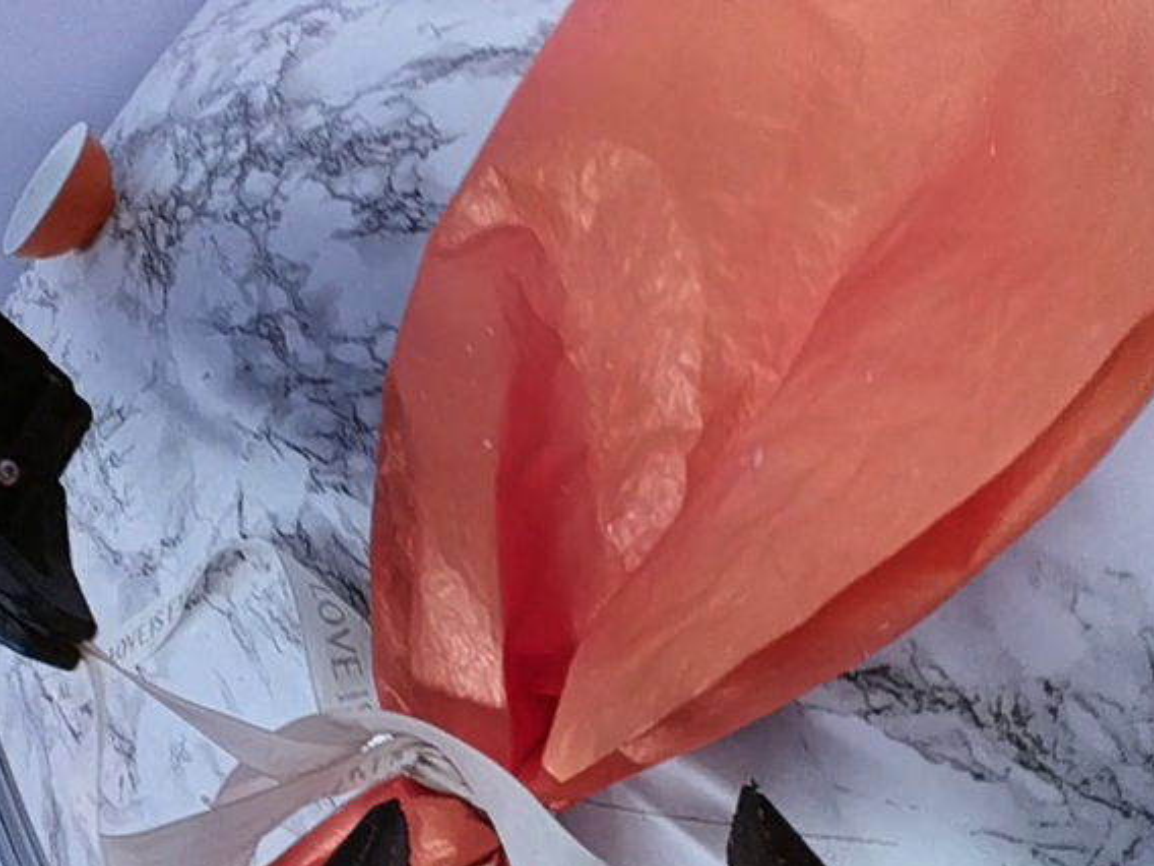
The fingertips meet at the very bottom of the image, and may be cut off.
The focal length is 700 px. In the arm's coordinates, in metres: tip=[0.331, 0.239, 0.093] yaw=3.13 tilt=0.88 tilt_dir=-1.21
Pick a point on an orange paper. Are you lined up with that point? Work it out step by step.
Orange paper: pixel (801, 289)
Going straight down, the gripper lands at: (695, 788)
Offset right in the picture ≈ 0.043 m
Offset up in the picture ≈ 0.108 m
Picture right, in the arm's axes = (cos(yaw), sin(yaw)) = (cos(3.13), sin(3.13)) = (-1.000, 0.012)
Picture up, in the arm's axes = (-sin(yaw), cos(yaw)) = (-0.012, -1.000)
Move = offset right · picture right + offset up · picture up = 0.043 · (-1.000, 0.012) + 0.108 · (-0.012, -1.000) = (-0.044, -0.107) m
Target = tip + move = (0.331, 0.239) + (-0.044, -0.107) = (0.287, 0.132) m
Distance to move = √((-0.044)² + (-0.107)²) = 0.116 m
Lined up (within 0.02 m)? 0.116 ≥ 0.02, so no
